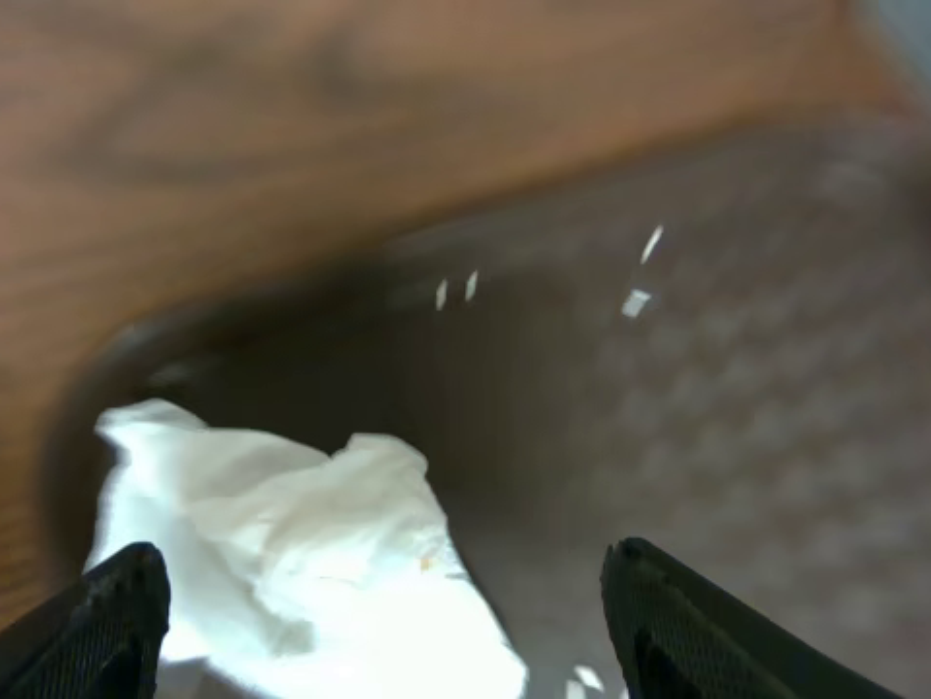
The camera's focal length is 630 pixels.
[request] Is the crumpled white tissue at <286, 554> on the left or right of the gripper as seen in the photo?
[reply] left
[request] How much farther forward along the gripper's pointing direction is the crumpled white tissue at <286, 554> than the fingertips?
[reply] 39 millimetres
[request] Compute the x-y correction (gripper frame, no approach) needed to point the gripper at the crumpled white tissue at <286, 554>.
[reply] 23 millimetres to the left; 34 millimetres down
